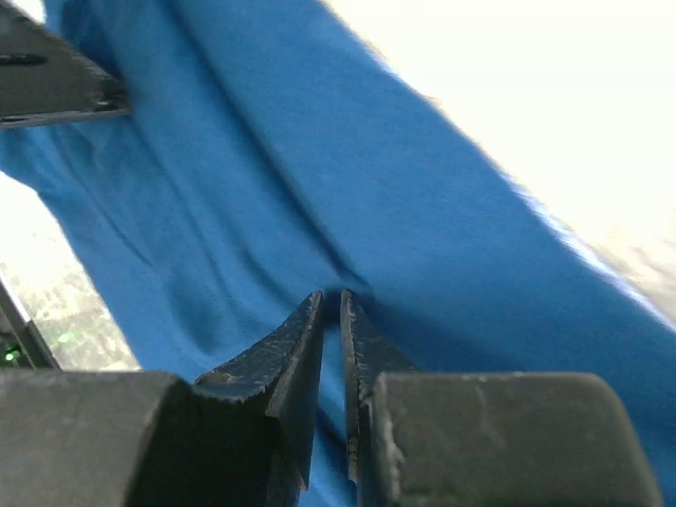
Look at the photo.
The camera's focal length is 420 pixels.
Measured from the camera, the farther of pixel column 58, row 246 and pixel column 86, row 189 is pixel column 58, row 246.
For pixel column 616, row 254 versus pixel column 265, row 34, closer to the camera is pixel column 616, row 254.
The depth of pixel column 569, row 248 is 11 centimeters.
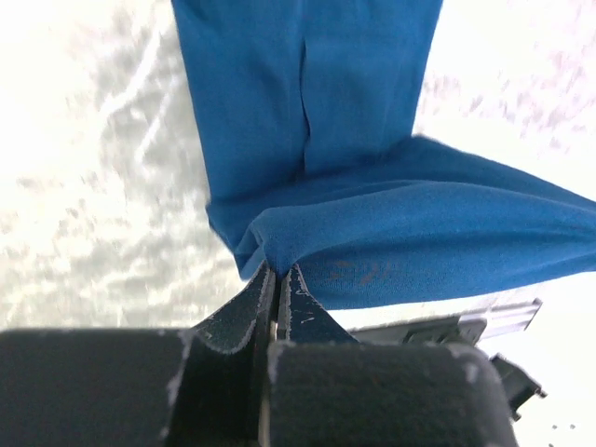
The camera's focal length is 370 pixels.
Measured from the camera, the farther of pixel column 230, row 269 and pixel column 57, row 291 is pixel column 230, row 269.
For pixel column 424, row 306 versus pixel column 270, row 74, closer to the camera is pixel column 270, row 74.
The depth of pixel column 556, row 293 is 71 centimeters.
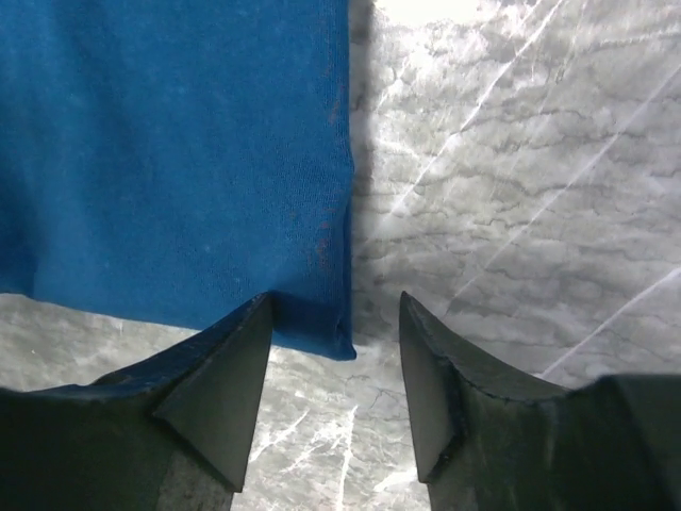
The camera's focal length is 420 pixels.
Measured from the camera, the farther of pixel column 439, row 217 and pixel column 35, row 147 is pixel column 35, row 147.
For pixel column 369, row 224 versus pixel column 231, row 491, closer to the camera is pixel column 231, row 491.
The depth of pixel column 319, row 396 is 18 centimeters.
